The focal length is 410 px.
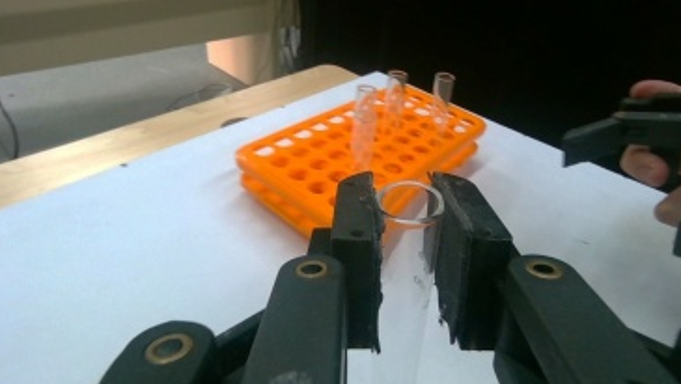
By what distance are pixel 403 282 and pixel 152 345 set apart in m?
0.05

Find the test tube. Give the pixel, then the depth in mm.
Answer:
[405, 286], 91 mm

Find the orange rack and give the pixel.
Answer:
[359,159]

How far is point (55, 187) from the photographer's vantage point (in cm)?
39.1

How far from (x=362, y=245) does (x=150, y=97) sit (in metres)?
2.09

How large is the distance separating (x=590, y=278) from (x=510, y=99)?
874 millimetres

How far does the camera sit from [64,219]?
1.095 ft

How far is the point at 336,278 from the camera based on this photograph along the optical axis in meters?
0.07

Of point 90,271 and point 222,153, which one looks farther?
point 222,153

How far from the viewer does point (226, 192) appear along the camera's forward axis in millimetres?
376

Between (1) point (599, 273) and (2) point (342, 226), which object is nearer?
(2) point (342, 226)

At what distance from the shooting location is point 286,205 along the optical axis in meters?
0.34

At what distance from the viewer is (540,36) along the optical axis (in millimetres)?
982

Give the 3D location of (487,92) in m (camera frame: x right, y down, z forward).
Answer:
(0.422, -0.286, 1.142)

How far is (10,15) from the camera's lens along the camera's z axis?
1215 mm

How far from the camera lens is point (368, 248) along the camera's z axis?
7.8 cm

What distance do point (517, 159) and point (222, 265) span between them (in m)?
0.35

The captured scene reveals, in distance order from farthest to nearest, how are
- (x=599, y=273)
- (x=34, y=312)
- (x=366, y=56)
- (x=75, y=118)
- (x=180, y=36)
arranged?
(x=75, y=118), (x=180, y=36), (x=366, y=56), (x=599, y=273), (x=34, y=312)

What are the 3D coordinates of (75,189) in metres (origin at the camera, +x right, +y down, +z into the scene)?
(-0.230, -0.002, 0.363)
